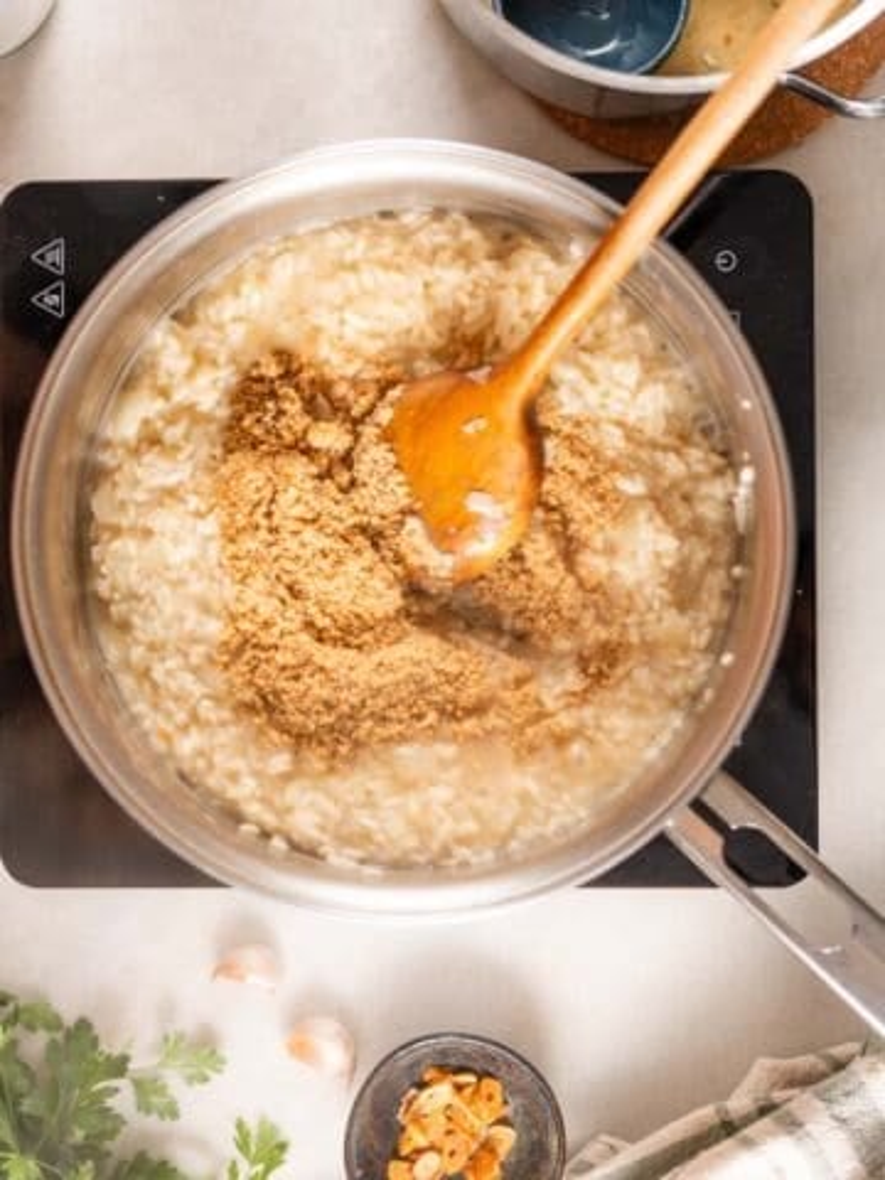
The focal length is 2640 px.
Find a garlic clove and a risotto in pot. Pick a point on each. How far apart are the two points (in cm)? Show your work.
Garlic clove: at (323, 1046), depth ≈ 97.7 cm
Risotto in pot: at (333, 551), depth ≈ 91.0 cm
Gap in the image plane ≈ 18.2 cm
Depth gap = 97.7 - 91.0 = 6.7 cm
Distance = √(gap in the image plane² + depth gap²) = √(18.2² + 6.7²) = 19.4 cm
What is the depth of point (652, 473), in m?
0.925
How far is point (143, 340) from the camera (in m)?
0.945
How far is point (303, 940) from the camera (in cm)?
99.1
